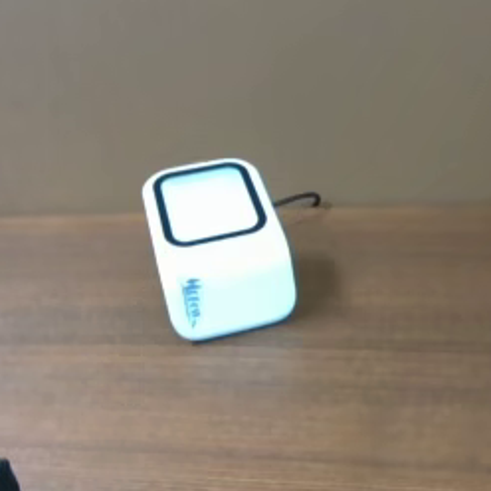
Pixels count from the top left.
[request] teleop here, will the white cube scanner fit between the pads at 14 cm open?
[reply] yes
